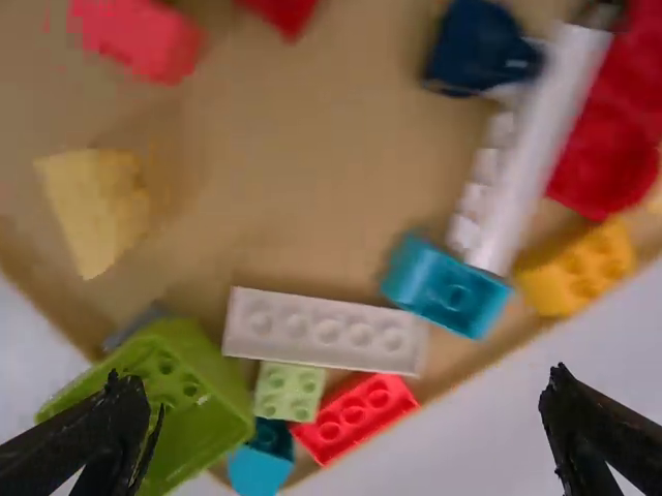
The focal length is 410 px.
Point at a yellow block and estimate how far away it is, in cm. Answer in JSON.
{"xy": [96, 207], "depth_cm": 14.8}
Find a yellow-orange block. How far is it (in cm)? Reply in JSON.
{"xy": [579, 271], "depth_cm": 19.7}
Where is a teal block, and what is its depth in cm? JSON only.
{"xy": [445, 284], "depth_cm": 19.3}
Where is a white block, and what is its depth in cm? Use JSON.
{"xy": [323, 331], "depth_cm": 19.6}
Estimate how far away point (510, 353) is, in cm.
22.9
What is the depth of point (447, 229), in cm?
20.3
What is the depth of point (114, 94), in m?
0.169
